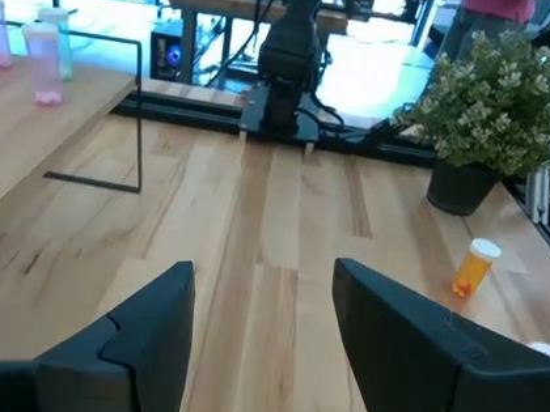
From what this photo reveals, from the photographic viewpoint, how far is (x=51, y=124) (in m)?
0.310

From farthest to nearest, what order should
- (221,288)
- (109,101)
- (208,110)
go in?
(208,110)
(221,288)
(109,101)

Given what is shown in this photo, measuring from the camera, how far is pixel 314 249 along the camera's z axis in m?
0.484

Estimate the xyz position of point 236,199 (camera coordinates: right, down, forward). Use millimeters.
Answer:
(-50, -8, 536)

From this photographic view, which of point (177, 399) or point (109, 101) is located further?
point (109, 101)

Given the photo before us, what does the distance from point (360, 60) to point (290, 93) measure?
310.1 cm

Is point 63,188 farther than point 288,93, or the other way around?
point 288,93

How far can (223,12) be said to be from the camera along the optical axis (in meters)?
1.864

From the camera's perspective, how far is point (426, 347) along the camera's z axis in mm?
68

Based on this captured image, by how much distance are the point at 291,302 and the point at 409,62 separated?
3624mm

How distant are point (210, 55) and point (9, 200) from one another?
2.806 m

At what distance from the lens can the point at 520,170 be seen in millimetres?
494

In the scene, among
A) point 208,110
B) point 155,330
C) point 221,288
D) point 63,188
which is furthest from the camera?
point 208,110

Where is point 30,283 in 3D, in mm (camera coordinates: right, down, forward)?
(-222, 71, 361)

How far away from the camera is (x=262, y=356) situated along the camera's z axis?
0.352 metres

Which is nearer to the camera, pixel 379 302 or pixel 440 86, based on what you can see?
pixel 379 302

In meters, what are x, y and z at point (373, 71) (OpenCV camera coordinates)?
(0.740, -1.026, 3.326)

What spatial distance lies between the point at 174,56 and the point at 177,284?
8.927 ft

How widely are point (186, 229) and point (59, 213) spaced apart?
143mm

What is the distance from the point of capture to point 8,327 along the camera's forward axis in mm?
321

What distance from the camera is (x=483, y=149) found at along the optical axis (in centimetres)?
49.0

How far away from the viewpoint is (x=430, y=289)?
0.464 meters

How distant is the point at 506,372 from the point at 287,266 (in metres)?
0.400
